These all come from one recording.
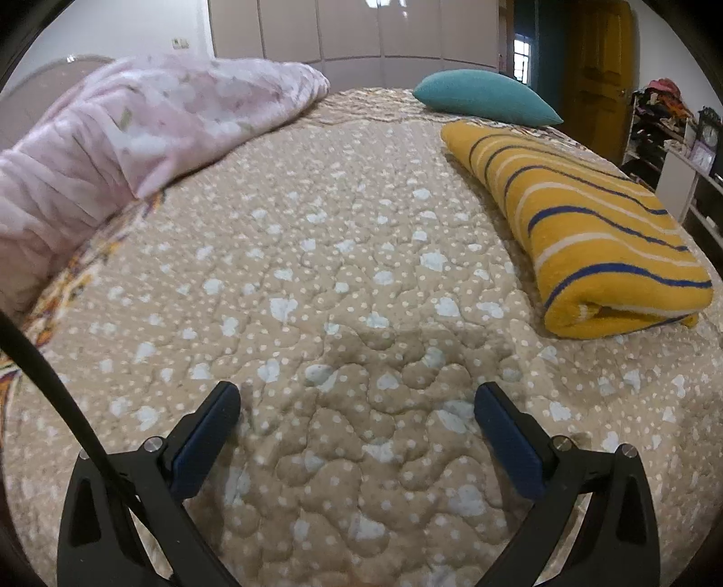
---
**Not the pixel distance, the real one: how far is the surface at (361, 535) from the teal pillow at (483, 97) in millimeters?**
around 836 mm

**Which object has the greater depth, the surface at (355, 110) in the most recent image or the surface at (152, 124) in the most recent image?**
the surface at (355, 110) in the most recent image

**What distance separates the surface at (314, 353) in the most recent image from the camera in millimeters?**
around 132 mm

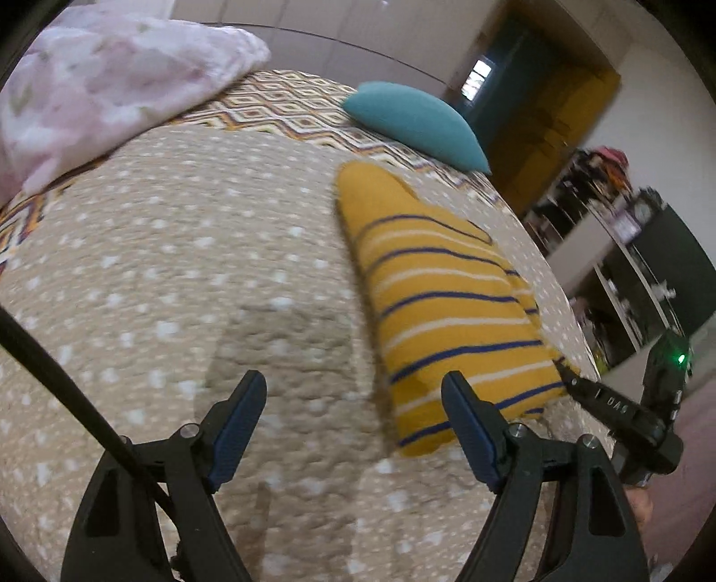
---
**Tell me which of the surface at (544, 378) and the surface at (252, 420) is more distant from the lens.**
the surface at (544, 378)

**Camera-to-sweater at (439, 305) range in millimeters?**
around 192 mm

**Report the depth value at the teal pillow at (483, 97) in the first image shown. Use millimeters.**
around 525 mm

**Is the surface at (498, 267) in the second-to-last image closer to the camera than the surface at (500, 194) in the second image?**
yes

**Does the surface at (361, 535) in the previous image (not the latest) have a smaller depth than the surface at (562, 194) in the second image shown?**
yes

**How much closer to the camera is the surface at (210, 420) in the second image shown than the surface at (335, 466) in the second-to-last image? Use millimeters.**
21 mm

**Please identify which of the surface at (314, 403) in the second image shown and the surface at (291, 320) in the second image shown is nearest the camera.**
the surface at (314, 403) in the second image shown

